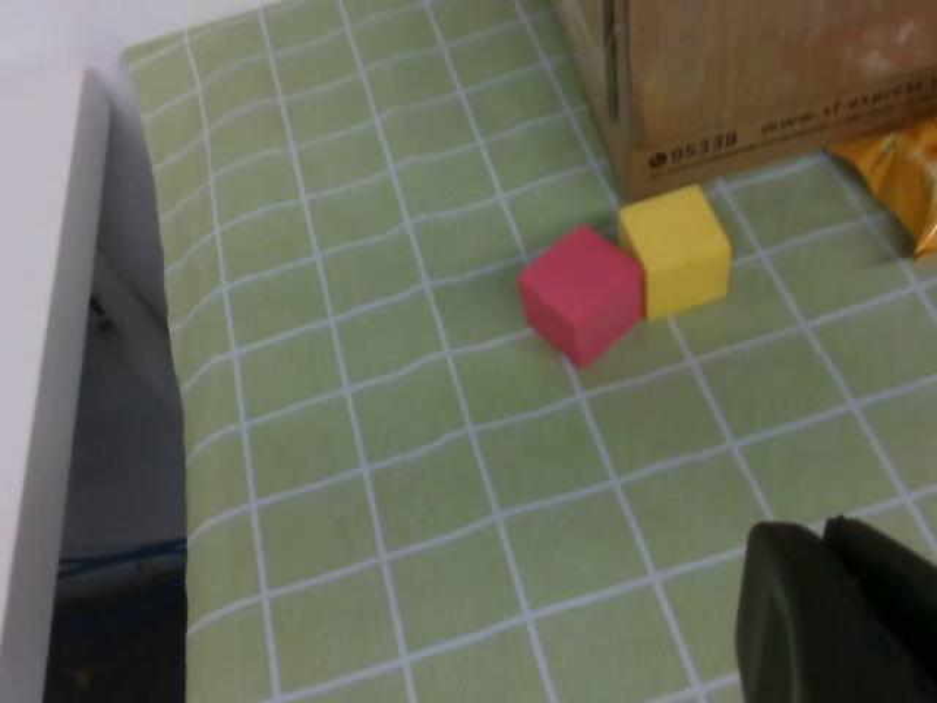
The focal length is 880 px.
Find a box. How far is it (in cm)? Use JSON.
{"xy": [707, 88], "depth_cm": 37.8}
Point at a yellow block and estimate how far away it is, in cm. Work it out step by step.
Pixel: (671, 233)
Endpoints: (659, 197), (695, 305)
Size in the image = √((695 - 659)² + (305 - 197)²) = 114 px
Actual size ≈ 5.1 cm
Depth = focal length · actual size / size in the image = 880 · 5.1 / 114 = 39.4 cm
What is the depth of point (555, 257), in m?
0.38
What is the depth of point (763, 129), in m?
0.41
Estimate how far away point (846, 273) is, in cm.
39.6
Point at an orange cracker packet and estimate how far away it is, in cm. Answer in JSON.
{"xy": [896, 161], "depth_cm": 39.6}
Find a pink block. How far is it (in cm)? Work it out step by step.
Pixel: (583, 289)
Endpoints: (542, 334), (623, 253)
Size in the image = √((623 - 542)² + (334 - 253)²) = 115 px
Actual size ≈ 5.1 cm
Depth = focal length · actual size / size in the image = 880 · 5.1 / 115 = 39.0 cm
